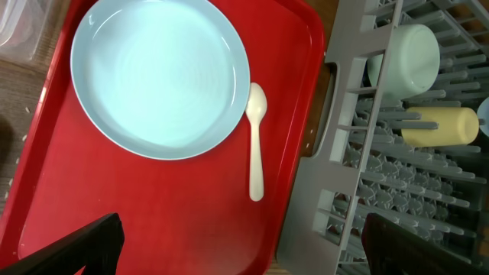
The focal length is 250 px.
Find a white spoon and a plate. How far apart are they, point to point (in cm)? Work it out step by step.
White spoon: at (257, 100), depth ≈ 32.5 cm
Plate: at (160, 67), depth ≈ 27.6 cm
Gap across the image ≈ 11.4 cm
Depth gap = 32.5 - 27.6 = 4.9 cm
Straight-line distance = √(gap across the image² + depth gap²) = √(11.4² + 4.9²) = 12.4 cm
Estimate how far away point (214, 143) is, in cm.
29.1
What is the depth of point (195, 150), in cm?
28.5
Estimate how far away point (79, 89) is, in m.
0.231
